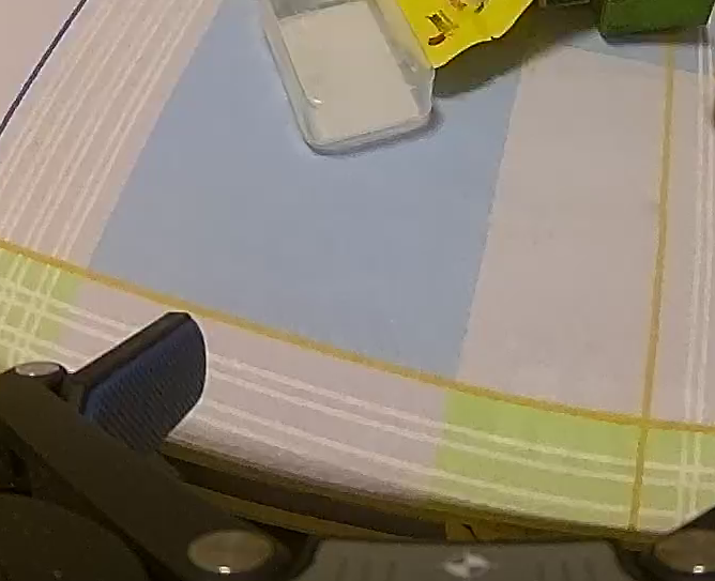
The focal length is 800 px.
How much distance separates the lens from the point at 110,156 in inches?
13.00

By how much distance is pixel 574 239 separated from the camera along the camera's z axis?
0.311 metres

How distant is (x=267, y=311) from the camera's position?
301 mm

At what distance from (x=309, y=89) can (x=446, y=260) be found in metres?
0.101

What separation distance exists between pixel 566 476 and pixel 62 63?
0.285 metres

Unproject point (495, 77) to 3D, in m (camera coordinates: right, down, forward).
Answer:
(0.061, -0.095, 0.347)

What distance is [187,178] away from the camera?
12.83 inches

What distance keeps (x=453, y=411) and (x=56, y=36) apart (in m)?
0.257

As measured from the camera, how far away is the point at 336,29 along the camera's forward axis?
0.359 metres

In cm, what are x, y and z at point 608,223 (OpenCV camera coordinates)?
(10.2, -2.6, 31.4)

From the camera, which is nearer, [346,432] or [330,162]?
[346,432]

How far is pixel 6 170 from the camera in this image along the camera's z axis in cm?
32.7

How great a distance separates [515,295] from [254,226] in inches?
4.16

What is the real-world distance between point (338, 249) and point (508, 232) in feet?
0.221

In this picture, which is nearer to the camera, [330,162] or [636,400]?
[636,400]

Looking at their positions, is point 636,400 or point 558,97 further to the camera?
point 558,97

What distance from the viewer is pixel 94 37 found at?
360 mm

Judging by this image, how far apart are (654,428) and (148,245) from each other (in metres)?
0.206

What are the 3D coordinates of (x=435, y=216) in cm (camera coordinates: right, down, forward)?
(3.1, -2.9, 31.7)

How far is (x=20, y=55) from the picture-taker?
356 mm

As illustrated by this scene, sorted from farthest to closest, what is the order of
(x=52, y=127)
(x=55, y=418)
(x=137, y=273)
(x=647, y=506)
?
(x=52, y=127), (x=137, y=273), (x=647, y=506), (x=55, y=418)

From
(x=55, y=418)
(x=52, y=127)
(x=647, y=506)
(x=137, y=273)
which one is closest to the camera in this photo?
(x=55, y=418)

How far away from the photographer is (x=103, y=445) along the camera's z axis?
0.275ft
